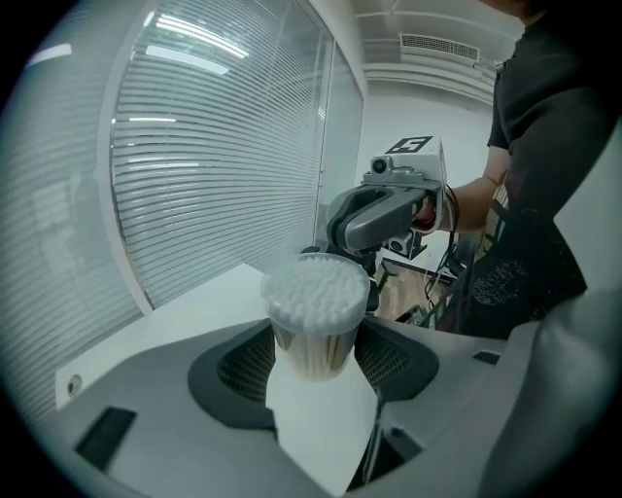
**How far is the spot at pixel column 221, row 287 away from the spot at pixel column 439, row 195? Answer in metres.**
about 0.577m

**How far does the spot at pixel column 424, row 262 lie from the point of view of this shot? Answer in metres.**
about 1.917m

**So how far is the spot at pixel column 345, row 125 from the spot at pixel column 445, row 281? Answer in metres.**
about 2.551m

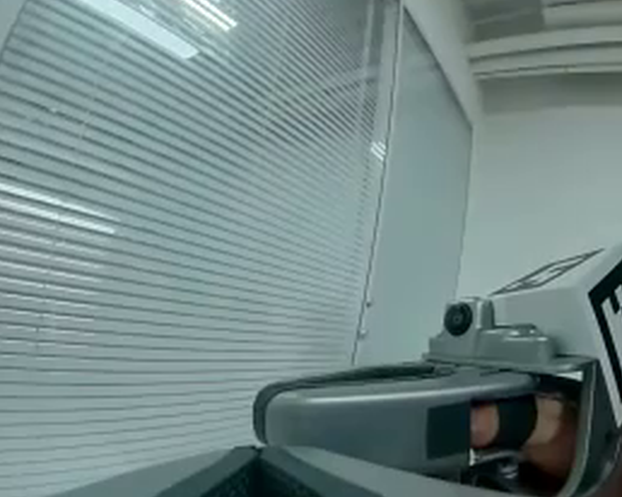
**How far is the spot at pixel column 490, row 95 away from the spot at pixel column 128, row 191? Answer in metres.**
about 2.442m

**How far does the spot at pixel column 32, row 495 lie from the point of view of this shot? Answer in metres.**
about 0.397m

**So how far is the spot at pixel column 360, row 208 from the spot at pixel column 32, row 495? Answer in metres.**
about 1.043m

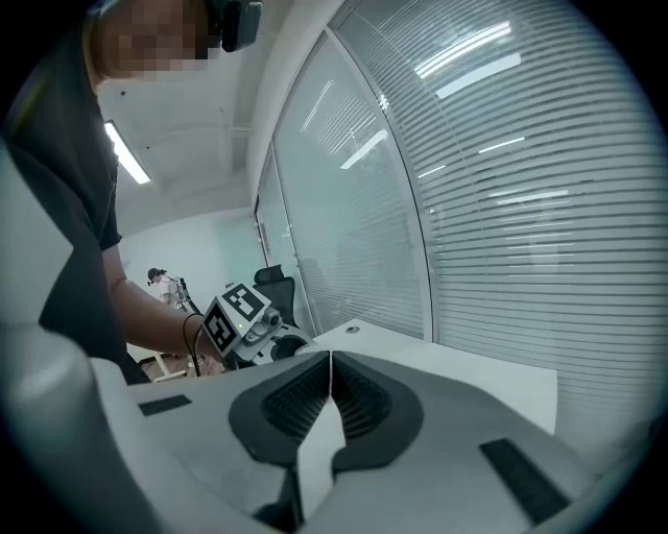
**How far is the spot at pixel column 392, row 142 away from the spot at pixel column 340, row 234? Answer in metres.**
about 0.448m

**How far does the spot at pixel column 392, row 142 lie from the point of view of this shot? Answer in metres.**
about 0.392m

**So how far is the spot at pixel column 349, row 134 from the spot at pixel column 242, row 214? Answer in metres.**
about 3.070m

